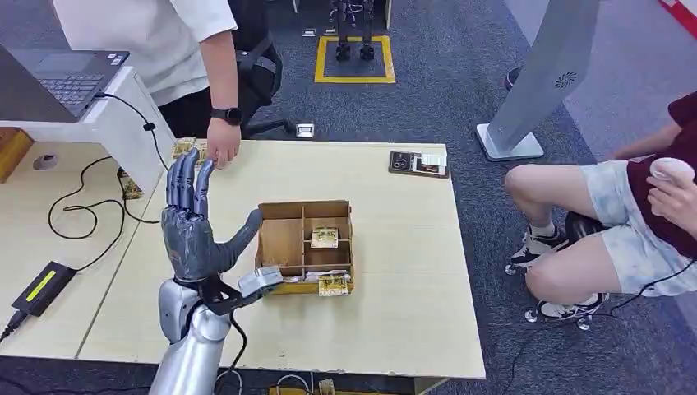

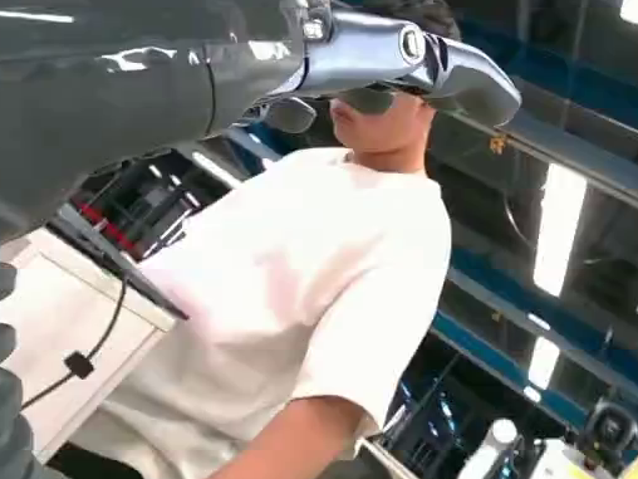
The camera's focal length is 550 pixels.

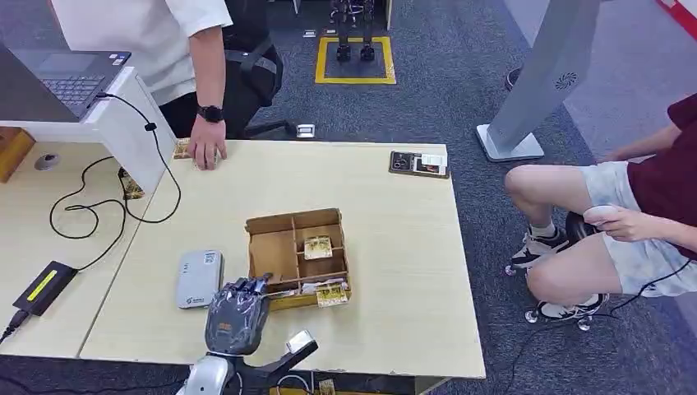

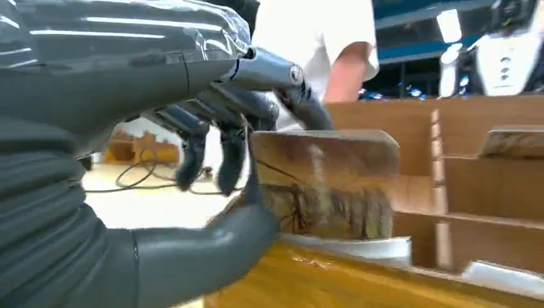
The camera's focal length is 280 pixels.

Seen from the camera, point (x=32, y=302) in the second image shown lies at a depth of 52.9 centimetres.
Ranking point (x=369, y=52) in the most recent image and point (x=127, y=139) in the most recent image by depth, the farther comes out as point (x=127, y=139) in the most recent image.
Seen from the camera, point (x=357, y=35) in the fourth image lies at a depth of 63.7 centimetres.
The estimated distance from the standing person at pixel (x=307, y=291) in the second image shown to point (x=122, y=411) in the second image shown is 29.4 centimetres.
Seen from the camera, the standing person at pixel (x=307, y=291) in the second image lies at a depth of 75.6 centimetres.
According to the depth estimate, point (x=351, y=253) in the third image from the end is 76.6 centimetres from the camera.
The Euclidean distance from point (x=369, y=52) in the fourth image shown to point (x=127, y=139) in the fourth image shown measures 74.8 centimetres.
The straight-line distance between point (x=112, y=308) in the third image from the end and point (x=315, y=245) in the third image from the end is 29.3 centimetres.
